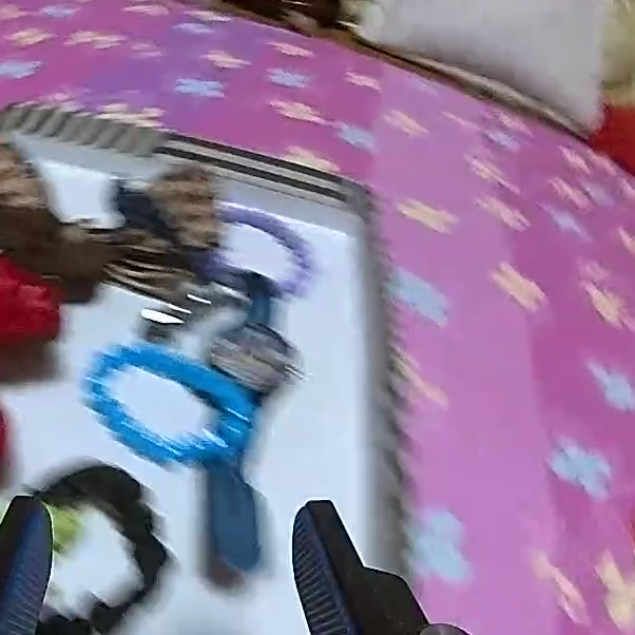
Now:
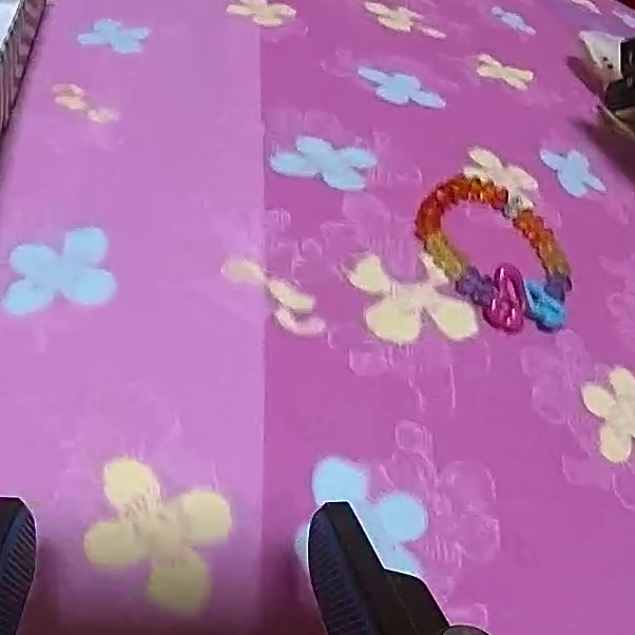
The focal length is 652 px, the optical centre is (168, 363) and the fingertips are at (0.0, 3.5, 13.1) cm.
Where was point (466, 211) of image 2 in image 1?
out of view
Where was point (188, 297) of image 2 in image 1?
[515, 587]
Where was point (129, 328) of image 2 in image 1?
[482, 608]
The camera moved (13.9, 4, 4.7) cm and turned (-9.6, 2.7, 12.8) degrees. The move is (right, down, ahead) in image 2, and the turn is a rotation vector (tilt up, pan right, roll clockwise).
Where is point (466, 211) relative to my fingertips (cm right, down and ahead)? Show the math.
Same point in image 1: out of view, so can't triangulate
Depth by eye ≈ 24.0 cm
Right of the camera ≈ 12.1 cm
Down from the camera ≈ -6.2 cm
Offset = (right, down, depth) − fingertips = (12.1, -6.2, 24.0) − (0.0, 3.5, 13.1) = (12.1, -9.7, 10.9) cm
If I closed now, would that point be between the fingertips? no
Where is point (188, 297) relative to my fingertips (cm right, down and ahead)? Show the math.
Same point in image 1: (515, 587)
Lens distortion: too large to triangulate
Depth by eye ≈ 20.3 cm
Right of the camera = (x − centre x) × depth / focal length = (188 − 168) × 20.3 / 652 = 0.6 cm
Down from the camera = (y − centre y) × depth / focal length = (297 − 363) × 20.3 / 652 = -2.1 cm
Offset = (right, down, depth) − fingertips = (0.6, -2.1, 20.3) − (0.0, 3.5, 13.1) = (0.6, -5.6, 7.2) cm
If I closed now, would that point be between the fingertips? no
